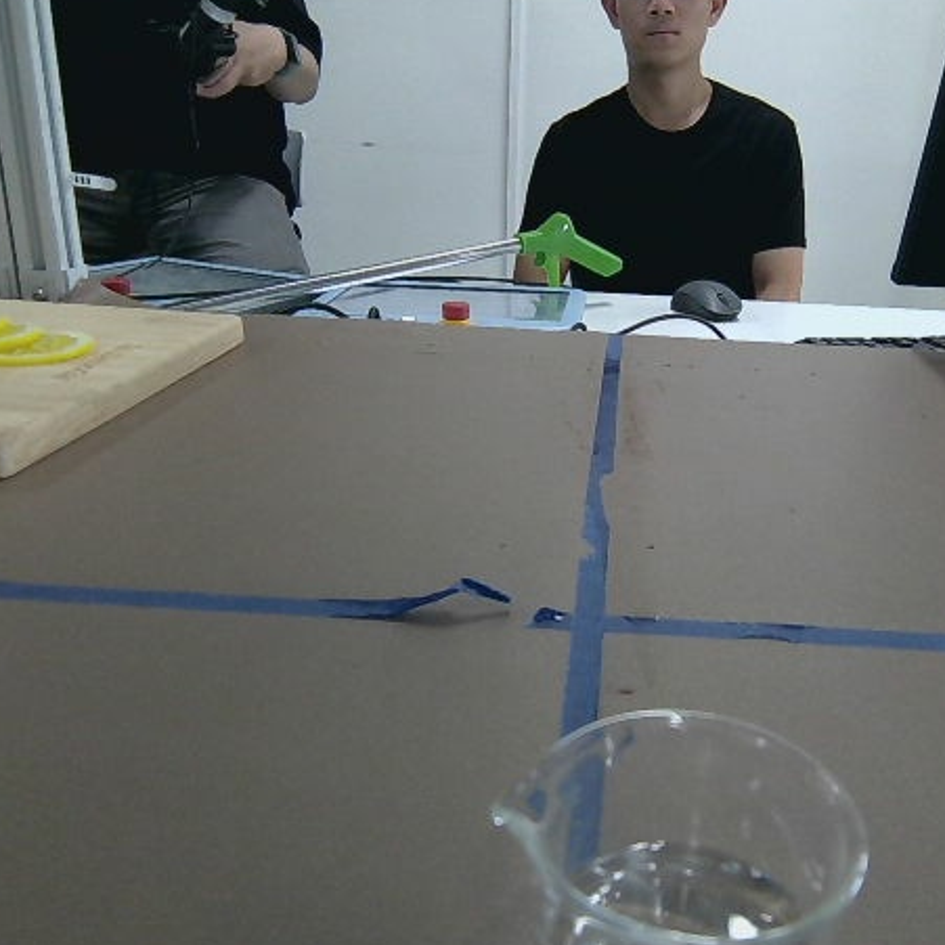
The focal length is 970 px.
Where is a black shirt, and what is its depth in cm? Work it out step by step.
Position in the image: (690, 200)
Opposite edges: (529, 185), (804, 192)
Size in pixels = √((804 - 529)² + (192 - 185)²) = 275 px
Actual size ≈ 46.9 cm
Distance = focal length · actual size / size in pixels = 970 · 46.9 / 275 = 165.4 cm
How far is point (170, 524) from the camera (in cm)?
36.3
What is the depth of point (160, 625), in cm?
29.6
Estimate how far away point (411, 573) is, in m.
0.34
